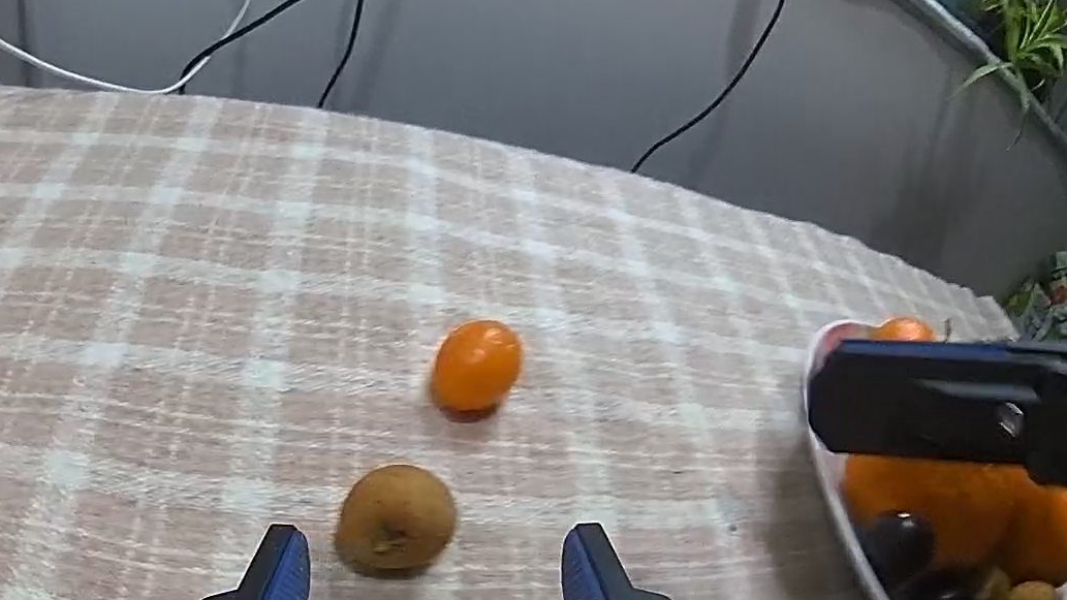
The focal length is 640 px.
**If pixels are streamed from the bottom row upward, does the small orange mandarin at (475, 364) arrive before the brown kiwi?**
No.

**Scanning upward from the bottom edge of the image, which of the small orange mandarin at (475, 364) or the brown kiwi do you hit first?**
The brown kiwi.

